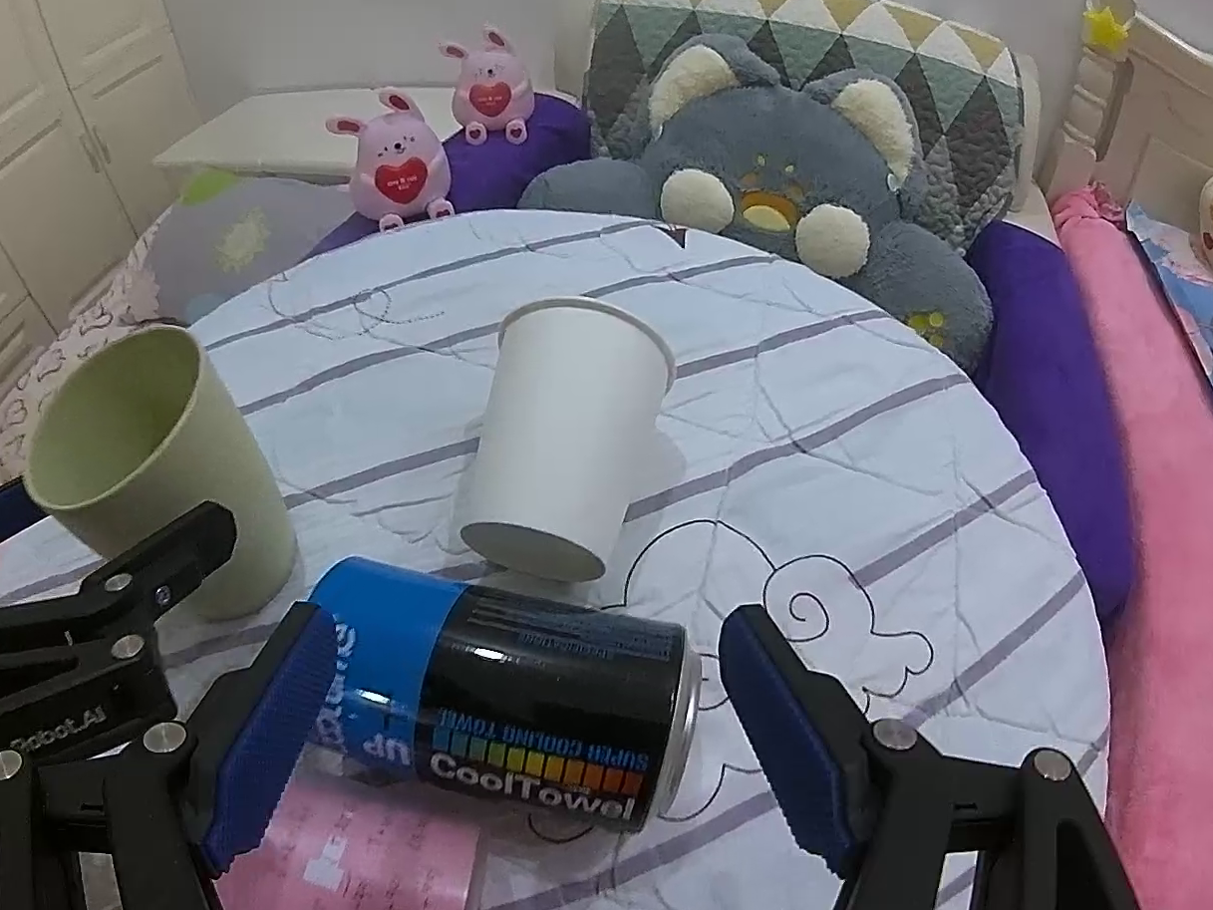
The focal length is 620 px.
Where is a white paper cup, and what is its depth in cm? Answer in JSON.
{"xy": [567, 441], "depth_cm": 20.1}
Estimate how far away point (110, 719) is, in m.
0.087
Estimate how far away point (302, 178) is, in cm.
105.2
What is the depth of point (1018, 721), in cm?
16.3
